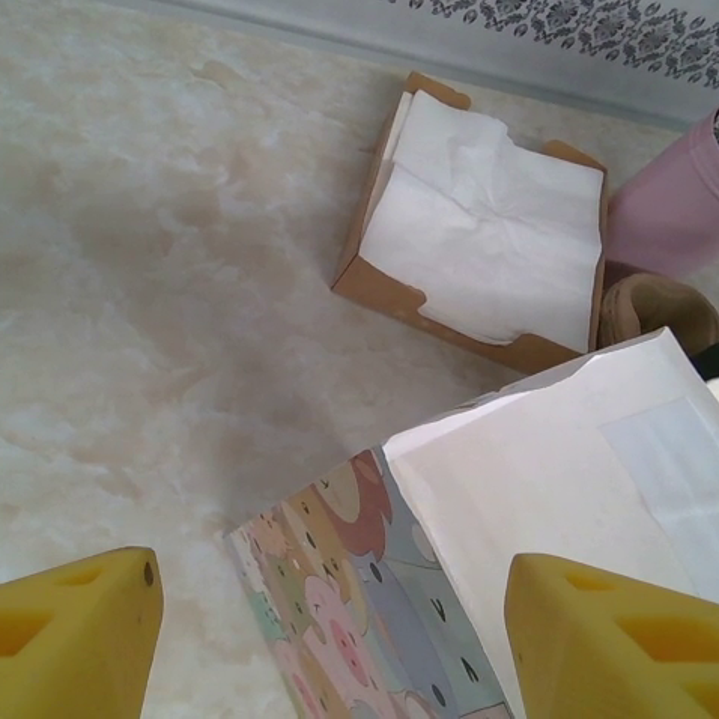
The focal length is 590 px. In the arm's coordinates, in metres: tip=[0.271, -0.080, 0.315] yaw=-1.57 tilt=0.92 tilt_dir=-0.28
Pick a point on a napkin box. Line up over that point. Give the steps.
Napkin box: at (483, 238)
Where the gripper would land: (163, 609)
Error right in the picture ≈ 0.218 m
Error up in the picture ≈ 0.283 m
Picture right, in the arm's axes = (cos(yaw), sin(yaw)) = (cos(-1.57), sin(-1.57)) = (0.001, -1.000)
Picture up, in the arm's axes = (-sin(yaw), cos(yaw)) = (1.000, 0.001)
Move = error right · picture right + error up · picture up = 0.218 · (0.001, -1.000) + 0.283 · (1.000, 0.001) = (0.283, -0.218) m
New position = tip + move = (0.271, -0.080) + (0.283, -0.218) = (0.554, -0.298) m
Length of the move = √(0.283² + (-0.218)²) = 0.357 m
Lined up before moving (within 0.02 m)? 0.357 ≥ 0.02, so no
